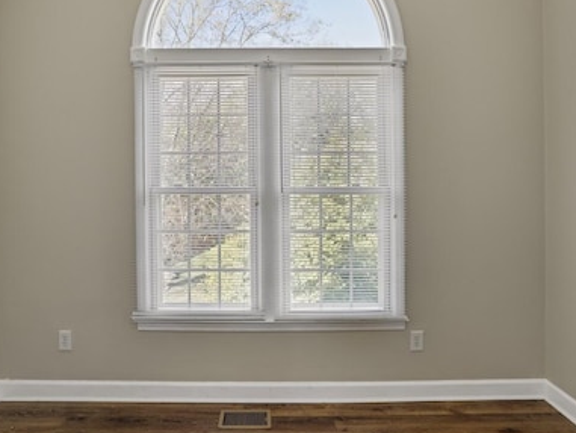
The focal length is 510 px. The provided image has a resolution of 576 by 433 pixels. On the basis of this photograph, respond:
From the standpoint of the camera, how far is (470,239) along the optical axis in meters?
2.95

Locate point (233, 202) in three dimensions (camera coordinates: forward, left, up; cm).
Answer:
(292, 31, 8)

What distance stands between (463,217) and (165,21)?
80.0 inches

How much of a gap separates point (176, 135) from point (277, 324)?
122cm

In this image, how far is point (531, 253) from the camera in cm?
297

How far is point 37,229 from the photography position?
9.35ft

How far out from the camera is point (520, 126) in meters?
2.92

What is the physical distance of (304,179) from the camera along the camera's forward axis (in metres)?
2.92

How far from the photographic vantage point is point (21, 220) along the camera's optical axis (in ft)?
9.34

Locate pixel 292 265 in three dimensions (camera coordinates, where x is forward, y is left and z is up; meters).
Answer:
(2.95, -0.02, -0.28)

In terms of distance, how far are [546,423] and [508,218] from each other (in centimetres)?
107

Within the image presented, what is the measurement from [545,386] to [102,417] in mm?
2452

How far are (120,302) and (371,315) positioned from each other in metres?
1.42

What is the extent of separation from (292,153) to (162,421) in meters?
1.59

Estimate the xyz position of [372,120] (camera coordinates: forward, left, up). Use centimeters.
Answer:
(290, -48, 55)

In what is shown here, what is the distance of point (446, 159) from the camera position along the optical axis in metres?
2.92

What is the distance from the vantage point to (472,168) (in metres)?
2.92

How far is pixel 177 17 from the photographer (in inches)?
114
